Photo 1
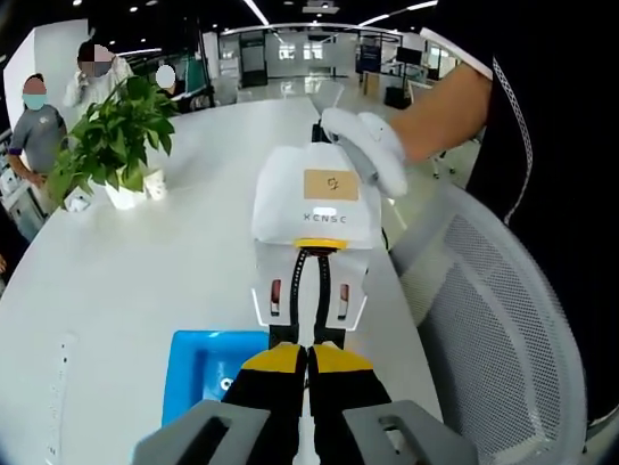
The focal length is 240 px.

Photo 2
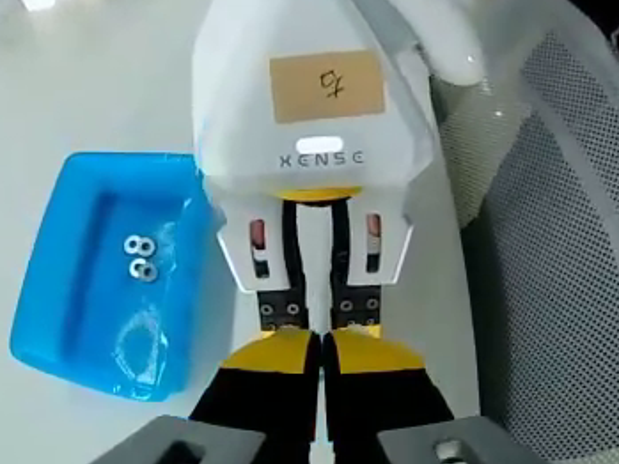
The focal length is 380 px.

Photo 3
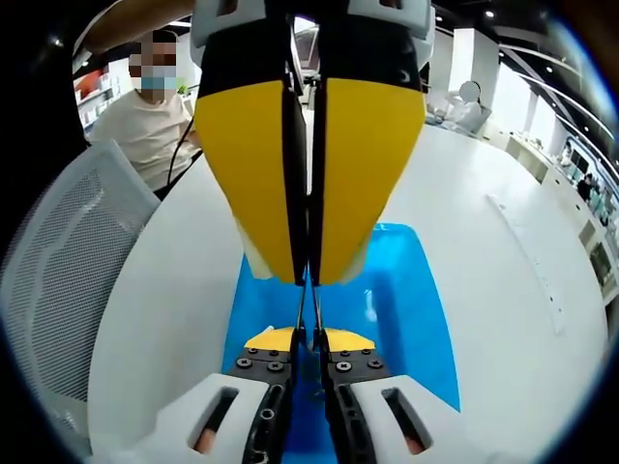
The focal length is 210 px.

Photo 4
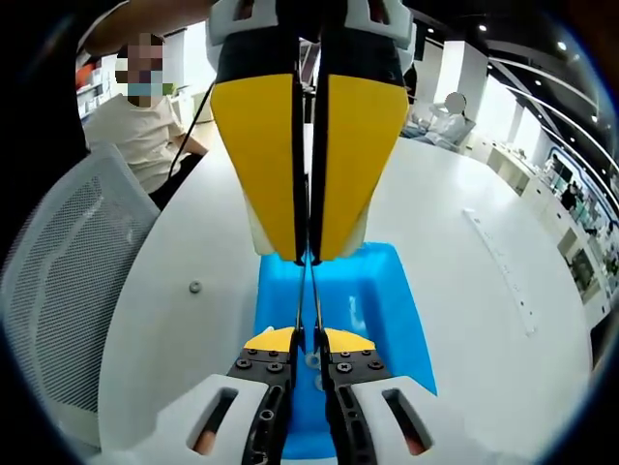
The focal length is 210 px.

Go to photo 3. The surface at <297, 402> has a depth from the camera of 0.102 m.
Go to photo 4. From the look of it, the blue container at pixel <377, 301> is 0.190 m from the camera.
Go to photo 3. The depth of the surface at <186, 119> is 0.696 m.
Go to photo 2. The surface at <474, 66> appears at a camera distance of 0.080 m.
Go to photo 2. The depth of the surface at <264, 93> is 0.078 m.
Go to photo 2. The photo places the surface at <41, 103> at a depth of 0.348 m.
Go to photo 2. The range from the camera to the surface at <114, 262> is 0.268 m.
